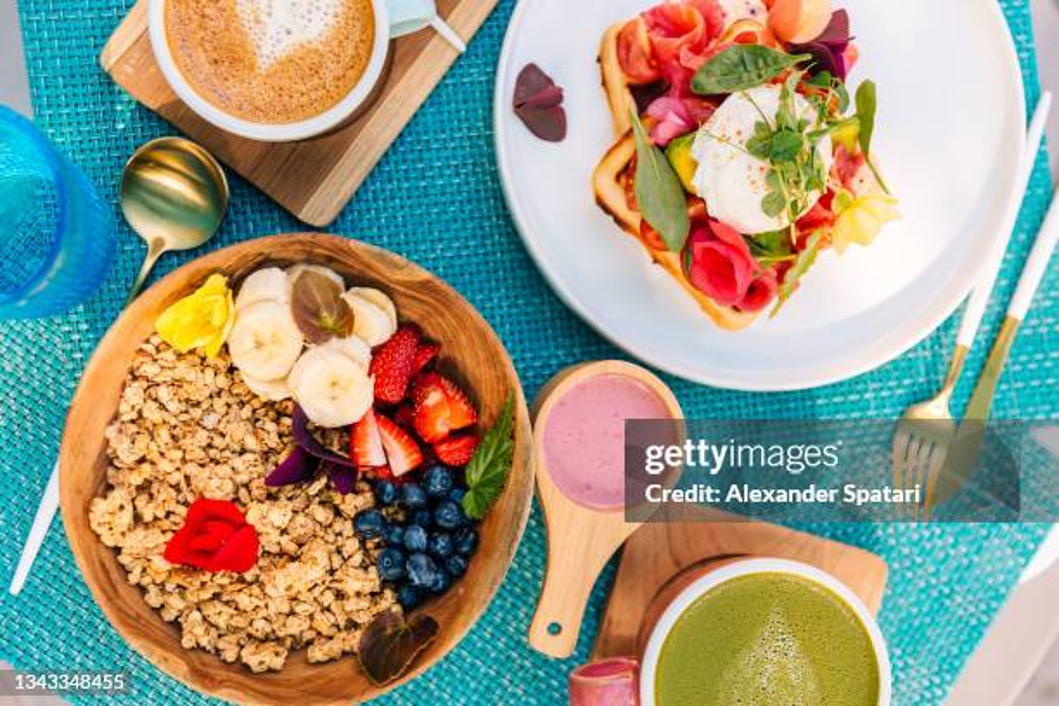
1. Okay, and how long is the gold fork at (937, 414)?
Judging from the image, the gold fork at (937, 414) is about 21cm long.
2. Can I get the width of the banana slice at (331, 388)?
Side to side, the width of the banana slice at (331, 388) is about 4cm.
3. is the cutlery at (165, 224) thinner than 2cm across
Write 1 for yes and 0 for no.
0
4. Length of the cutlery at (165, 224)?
Taking its longest dimension, the cutlery at (165, 224) measures about 22cm.
